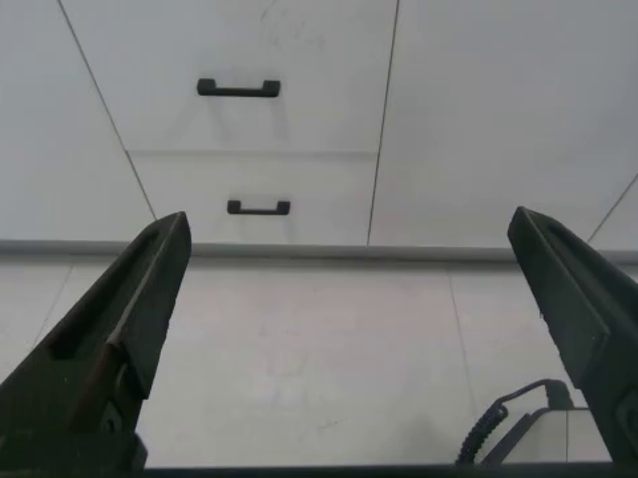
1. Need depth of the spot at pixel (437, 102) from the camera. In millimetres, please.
The depth is 546 mm.
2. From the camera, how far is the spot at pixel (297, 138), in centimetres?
Maybe 60.0 cm.
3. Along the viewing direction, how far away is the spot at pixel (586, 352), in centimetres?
9.3 cm, roughly.
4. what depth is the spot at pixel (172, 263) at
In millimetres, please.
The camera is 118 mm from the spot at pixel (172, 263).
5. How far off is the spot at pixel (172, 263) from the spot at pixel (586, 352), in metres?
approx 0.103 m
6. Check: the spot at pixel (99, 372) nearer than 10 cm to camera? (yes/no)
Yes.
